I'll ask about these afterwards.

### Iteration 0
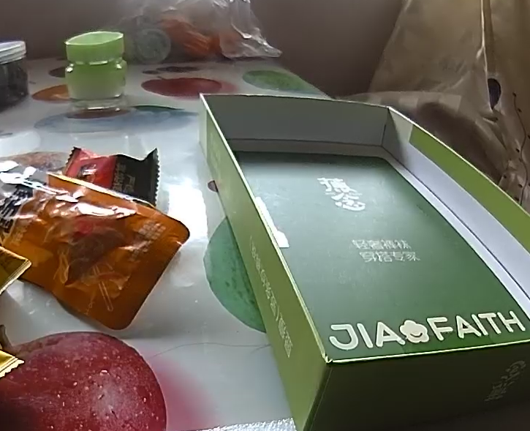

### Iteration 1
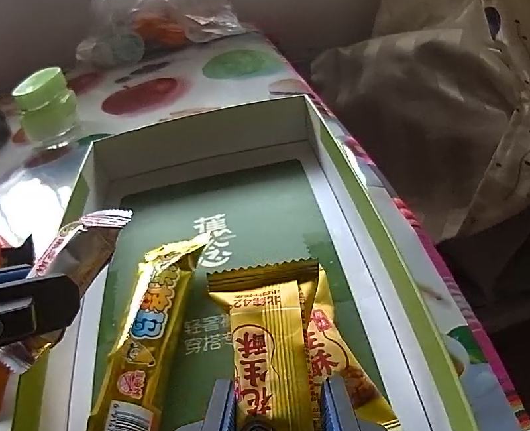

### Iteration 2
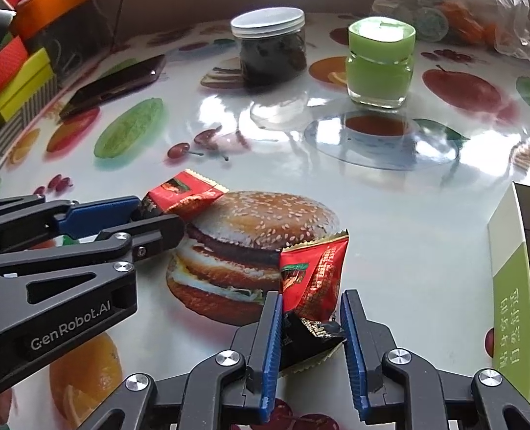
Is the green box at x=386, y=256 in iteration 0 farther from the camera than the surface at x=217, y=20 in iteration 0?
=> nope
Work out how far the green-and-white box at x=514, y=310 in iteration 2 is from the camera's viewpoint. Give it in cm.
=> 9.0 cm
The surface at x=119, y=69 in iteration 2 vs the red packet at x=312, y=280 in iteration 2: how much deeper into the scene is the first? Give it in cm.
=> 28.2 cm
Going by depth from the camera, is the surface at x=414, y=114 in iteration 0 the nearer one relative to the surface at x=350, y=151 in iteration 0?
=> nope
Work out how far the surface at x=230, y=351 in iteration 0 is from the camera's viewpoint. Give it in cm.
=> 15.4 cm
